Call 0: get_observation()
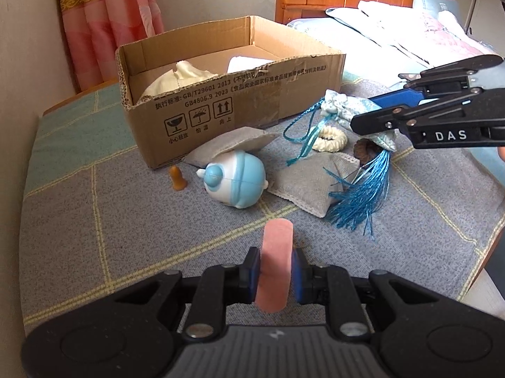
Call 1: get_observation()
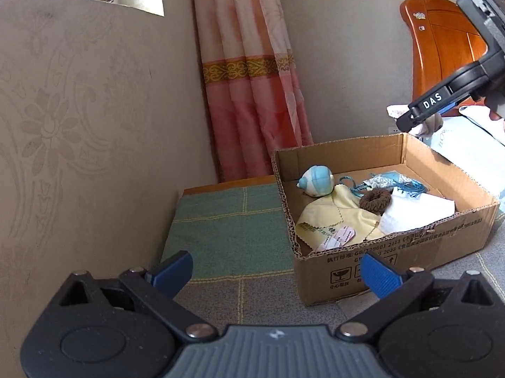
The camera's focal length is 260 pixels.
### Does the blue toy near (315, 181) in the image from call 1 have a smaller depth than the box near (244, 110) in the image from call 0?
No

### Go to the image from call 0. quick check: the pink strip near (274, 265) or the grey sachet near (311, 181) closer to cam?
The pink strip

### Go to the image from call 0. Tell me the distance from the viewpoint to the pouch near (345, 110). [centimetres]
20.8 centimeters

